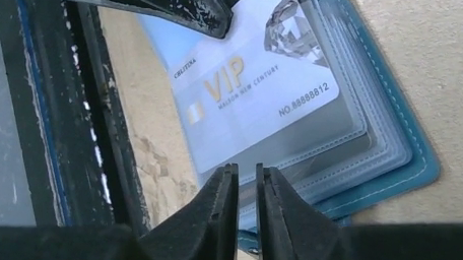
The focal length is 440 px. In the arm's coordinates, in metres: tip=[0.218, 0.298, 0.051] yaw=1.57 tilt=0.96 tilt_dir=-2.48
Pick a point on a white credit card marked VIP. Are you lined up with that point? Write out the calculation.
White credit card marked VIP: pixel (253, 79)
Spot straight below the gripper: (316, 163)
Offset right in the picture ≈ -0.021 m
Offset up in the picture ≈ 0.033 m
Picture right, in the arm's axes = (cos(yaw), sin(yaw)) = (cos(1.57), sin(1.57)) = (0.001, 1.000)
Picture up, in the arm's axes = (-sin(yaw), cos(yaw)) = (-1.000, 0.001)
Move = offset right · picture right + offset up · picture up = -0.021 · (0.001, 1.000) + 0.033 · (-1.000, 0.001) = (-0.033, -0.021) m
Goal = tip + move = (0.218, 0.298) + (-0.033, -0.021) = (0.185, 0.277) m
Distance to move = √((-0.033)² + (-0.021)²) = 0.039 m
Lined up (within 0.02 m)? 0.039 ≥ 0.02, so no
